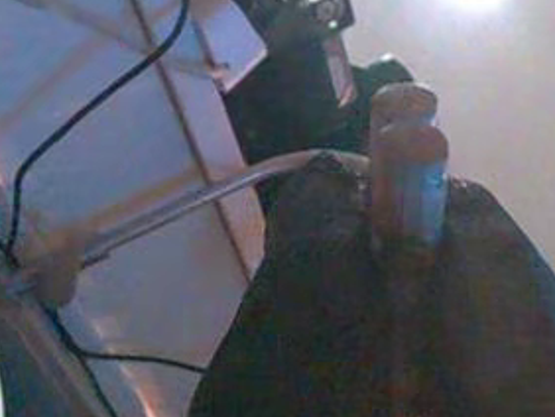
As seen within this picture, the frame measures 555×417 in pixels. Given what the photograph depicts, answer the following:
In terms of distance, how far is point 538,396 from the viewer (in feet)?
0.20

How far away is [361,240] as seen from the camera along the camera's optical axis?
0.259 feet

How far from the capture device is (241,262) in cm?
78.0

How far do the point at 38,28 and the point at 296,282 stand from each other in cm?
54.4

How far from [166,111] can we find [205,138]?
0.04 meters

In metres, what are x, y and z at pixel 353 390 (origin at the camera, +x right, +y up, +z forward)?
(0.006, -0.014, 0.063)

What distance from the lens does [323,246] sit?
7.7 centimetres

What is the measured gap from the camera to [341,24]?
860 millimetres

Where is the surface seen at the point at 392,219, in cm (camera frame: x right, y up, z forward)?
(1.1, -0.1, 7.9)

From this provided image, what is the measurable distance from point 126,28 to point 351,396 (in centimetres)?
56.6

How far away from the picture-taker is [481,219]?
8.0 cm

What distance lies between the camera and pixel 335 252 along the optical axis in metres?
0.08

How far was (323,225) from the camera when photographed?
3.17 inches

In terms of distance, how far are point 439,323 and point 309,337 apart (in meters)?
0.01

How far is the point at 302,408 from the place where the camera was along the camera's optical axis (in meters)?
0.06

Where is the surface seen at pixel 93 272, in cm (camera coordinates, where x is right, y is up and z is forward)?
(-16.4, -5.7, 72.2)

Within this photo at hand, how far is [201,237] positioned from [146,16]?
9.26 inches
